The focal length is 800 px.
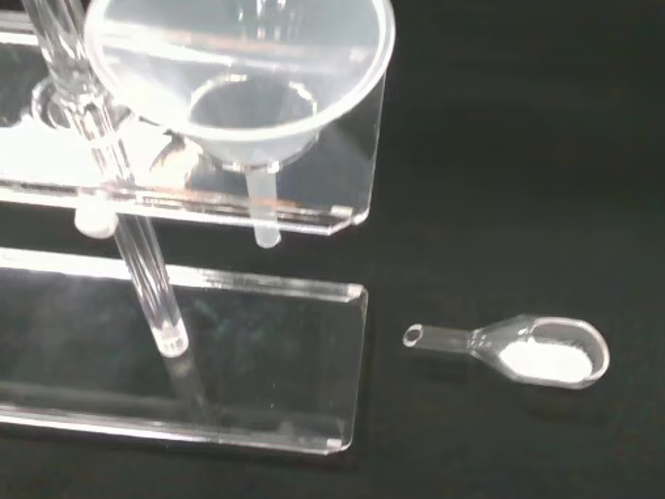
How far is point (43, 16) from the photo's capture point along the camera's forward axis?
24.9 centimetres

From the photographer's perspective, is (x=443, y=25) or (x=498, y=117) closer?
(x=498, y=117)

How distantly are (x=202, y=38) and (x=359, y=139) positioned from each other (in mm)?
62

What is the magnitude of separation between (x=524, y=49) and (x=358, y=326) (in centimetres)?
25.4

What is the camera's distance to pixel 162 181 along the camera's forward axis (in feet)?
0.871

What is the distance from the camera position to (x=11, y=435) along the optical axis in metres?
0.400

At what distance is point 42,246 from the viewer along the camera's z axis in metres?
0.463

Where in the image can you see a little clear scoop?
[526, 351]

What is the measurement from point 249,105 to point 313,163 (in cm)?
2.8

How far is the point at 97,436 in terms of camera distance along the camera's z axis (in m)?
0.399

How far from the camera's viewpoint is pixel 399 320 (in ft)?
1.440

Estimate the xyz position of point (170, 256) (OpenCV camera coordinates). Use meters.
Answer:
(-0.092, 0.004, 0.462)

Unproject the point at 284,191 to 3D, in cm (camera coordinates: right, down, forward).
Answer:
(-1.5, -1.9, 25.9)

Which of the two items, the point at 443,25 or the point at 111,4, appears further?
the point at 443,25

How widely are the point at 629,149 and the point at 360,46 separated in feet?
1.054

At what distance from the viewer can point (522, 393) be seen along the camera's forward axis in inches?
16.34

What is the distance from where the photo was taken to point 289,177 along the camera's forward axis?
26.0cm

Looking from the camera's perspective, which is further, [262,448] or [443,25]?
[443,25]
